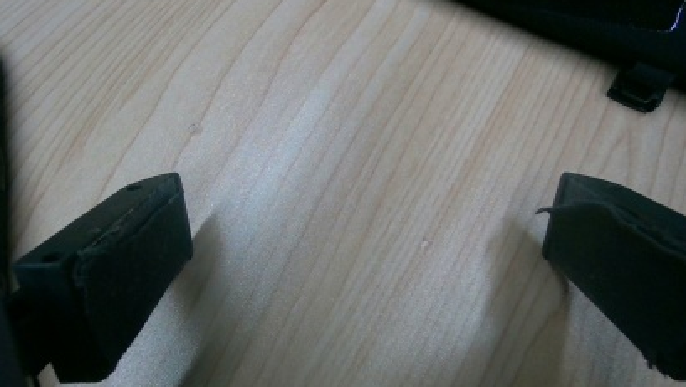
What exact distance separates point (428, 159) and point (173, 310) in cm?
7.9

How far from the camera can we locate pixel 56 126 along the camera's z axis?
0.11 meters

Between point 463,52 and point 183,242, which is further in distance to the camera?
point 463,52

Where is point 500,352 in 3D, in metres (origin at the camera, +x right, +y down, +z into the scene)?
(0.038, 0.038, 0.087)

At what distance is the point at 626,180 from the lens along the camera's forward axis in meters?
0.10

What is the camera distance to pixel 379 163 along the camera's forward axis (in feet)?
0.35

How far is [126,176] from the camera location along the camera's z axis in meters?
0.10

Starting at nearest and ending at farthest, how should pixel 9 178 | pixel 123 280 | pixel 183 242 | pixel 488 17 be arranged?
1. pixel 123 280
2. pixel 183 242
3. pixel 9 178
4. pixel 488 17

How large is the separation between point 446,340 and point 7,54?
16.3 cm

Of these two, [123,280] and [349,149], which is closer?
[123,280]

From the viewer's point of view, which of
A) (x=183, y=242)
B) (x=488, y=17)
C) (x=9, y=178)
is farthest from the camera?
(x=488, y=17)

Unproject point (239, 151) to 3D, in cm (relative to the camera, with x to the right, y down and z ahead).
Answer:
(-3.1, -1.2, 10.7)

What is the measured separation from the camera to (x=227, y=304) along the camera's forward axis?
0.09 metres

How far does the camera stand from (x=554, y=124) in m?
0.11

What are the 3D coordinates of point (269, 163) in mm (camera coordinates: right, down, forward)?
(-21, -9, 106)

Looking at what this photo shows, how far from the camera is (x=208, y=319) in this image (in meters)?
0.09

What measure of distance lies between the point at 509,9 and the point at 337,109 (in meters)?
0.07

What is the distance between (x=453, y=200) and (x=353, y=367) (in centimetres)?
5.1

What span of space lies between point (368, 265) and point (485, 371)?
3.7 centimetres

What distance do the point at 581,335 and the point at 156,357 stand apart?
10.2 cm

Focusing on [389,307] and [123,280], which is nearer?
[123,280]

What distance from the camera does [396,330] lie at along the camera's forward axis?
8.9cm

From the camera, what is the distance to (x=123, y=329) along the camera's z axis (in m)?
0.06
